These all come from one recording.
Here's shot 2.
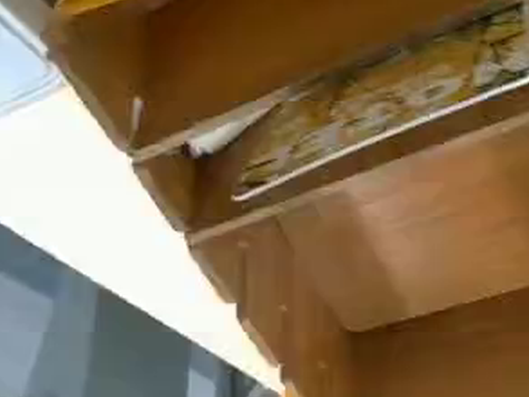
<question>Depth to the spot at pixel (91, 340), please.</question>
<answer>It's roughly 45.1 inches from the lens.</answer>
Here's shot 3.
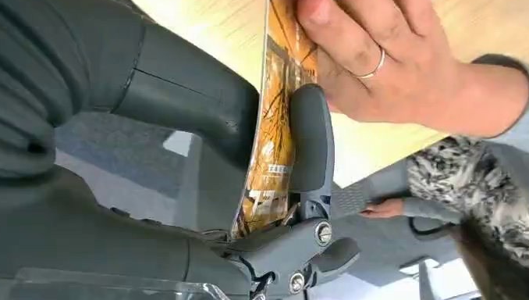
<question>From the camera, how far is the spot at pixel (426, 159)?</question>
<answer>Roughly 28.2 inches.</answer>
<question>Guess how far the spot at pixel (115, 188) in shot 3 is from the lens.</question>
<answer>Somewhere near 61.7 inches.</answer>
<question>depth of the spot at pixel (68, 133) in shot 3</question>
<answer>Roughly 51.2 inches.</answer>
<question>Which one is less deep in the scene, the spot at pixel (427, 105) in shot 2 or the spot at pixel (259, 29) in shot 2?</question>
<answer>The spot at pixel (427, 105) in shot 2 is nearer the lens.</answer>
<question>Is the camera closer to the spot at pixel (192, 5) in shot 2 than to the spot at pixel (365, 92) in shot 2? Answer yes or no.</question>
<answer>no</answer>
